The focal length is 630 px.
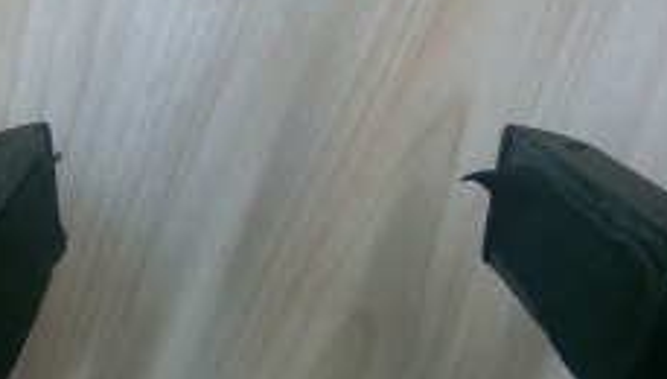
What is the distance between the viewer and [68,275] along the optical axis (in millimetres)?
139

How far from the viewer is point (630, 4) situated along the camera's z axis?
13.9 cm

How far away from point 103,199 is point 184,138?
0.024 metres

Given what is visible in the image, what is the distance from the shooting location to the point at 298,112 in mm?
140

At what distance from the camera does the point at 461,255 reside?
0.136 metres

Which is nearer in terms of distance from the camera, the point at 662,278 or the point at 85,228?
the point at 662,278

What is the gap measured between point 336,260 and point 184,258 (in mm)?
33

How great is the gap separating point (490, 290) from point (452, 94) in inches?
1.62

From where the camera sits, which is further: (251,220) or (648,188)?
(251,220)

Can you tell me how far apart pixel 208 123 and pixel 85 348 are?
0.058 m

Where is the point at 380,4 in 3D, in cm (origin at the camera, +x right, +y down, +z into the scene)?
(1.0, -4.1, 14.2)

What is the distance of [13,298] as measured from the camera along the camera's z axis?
0.258 feet

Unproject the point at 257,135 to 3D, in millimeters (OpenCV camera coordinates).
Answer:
(-17, -12, 140)

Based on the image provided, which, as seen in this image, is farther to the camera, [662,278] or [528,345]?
[528,345]

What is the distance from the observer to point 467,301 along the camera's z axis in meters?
0.135

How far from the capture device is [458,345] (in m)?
0.135

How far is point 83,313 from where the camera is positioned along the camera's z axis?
139mm

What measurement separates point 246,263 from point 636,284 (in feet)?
0.264

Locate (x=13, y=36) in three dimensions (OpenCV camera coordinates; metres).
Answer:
(-0.079, -0.038, 0.145)

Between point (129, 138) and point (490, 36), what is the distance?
82 mm

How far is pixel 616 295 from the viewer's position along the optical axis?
81 mm
